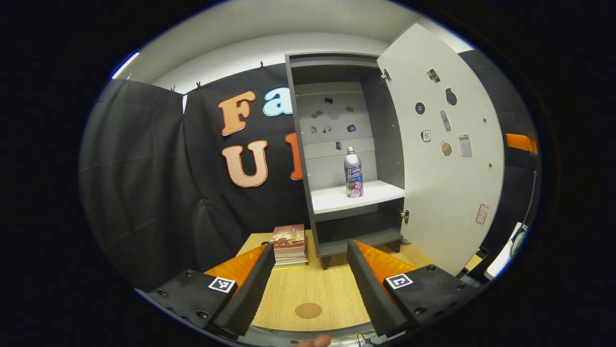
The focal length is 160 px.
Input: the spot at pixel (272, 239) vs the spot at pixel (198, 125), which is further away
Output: spot at pixel (198, 125)
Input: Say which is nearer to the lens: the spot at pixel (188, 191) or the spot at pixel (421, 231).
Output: spot at pixel (421, 231)
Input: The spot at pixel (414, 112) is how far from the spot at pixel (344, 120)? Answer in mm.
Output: 417
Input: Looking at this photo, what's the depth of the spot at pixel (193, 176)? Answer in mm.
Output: 844
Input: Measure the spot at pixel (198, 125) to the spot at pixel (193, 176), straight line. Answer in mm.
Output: 419
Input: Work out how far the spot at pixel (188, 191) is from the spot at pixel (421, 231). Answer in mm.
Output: 1245
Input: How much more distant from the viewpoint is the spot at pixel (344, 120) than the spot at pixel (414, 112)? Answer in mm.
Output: 379
